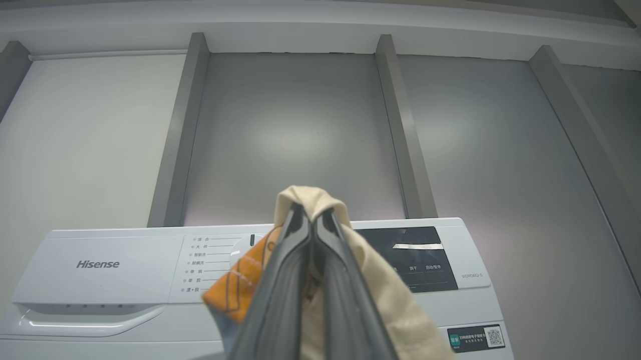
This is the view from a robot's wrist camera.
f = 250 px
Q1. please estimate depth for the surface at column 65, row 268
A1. 26.9 centimetres

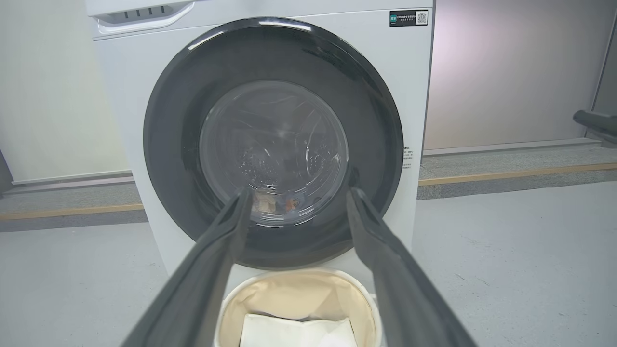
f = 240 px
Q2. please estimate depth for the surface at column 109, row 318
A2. 68.5 centimetres

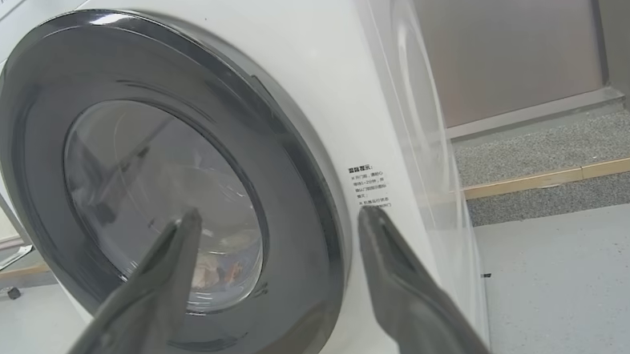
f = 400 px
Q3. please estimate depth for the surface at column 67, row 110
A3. 42.9 centimetres

